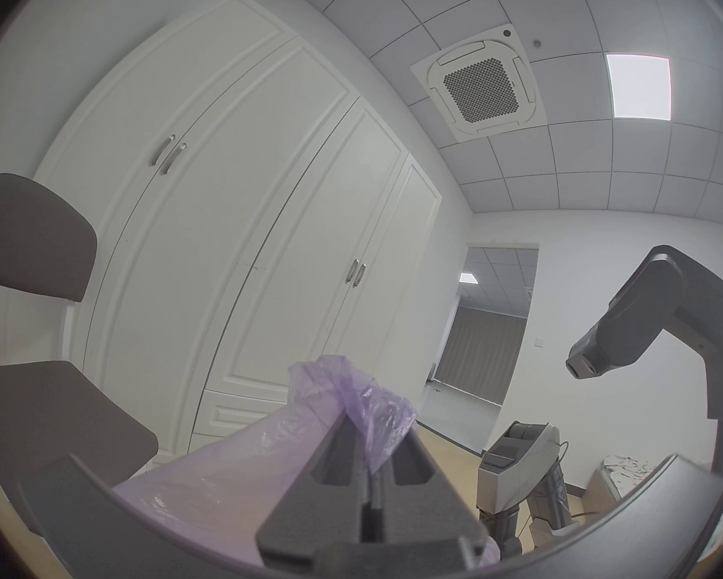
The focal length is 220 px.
Camera-wise, the point at (203, 361) or the point at (301, 162), which is closer? -> the point at (203, 361)
Straight-line distance, the point at (556, 411) to the point at (448, 192) (centimeters)? -> 261.6 centimetres
From where the camera sits, does the point at (556, 411) lie nearer than the point at (210, 115)? Reply YES or NO. -> NO
Give me the range from the camera to the point at (417, 226). Report lengths in centimeters. -> 118.1 centimetres
Measure the point at (203, 361) to the point at (301, 162), straight line. Report lengths in centimeters. -> 75.2 centimetres
Using depth, how far is the point at (273, 315) from the point at (417, 226) (centimeters)? -> 87.8 centimetres
